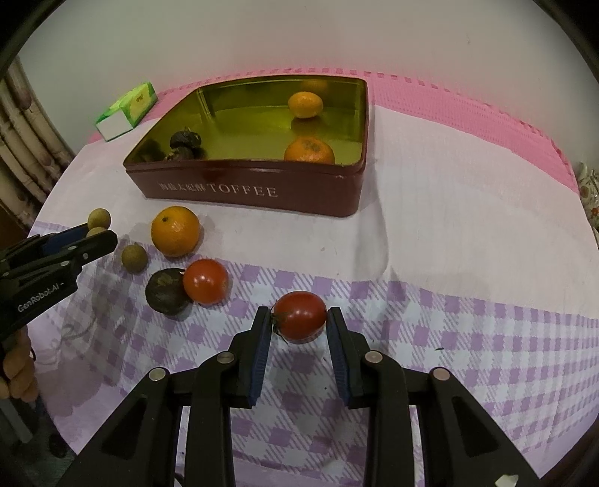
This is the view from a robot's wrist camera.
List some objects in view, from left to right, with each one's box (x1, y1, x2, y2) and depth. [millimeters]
1. dark green round fruit: [145, 268, 191, 316], 135 mm
2. orange tangerine: [151, 206, 202, 257], 152 mm
3. dark dried fruit: [167, 146, 195, 160], 203 mm
4. dark dried fruit: [170, 128, 202, 151], 208 mm
5. orange tangerine: [284, 137, 335, 164], 168 mm
6. orange tangerine: [288, 91, 323, 119], 222 mm

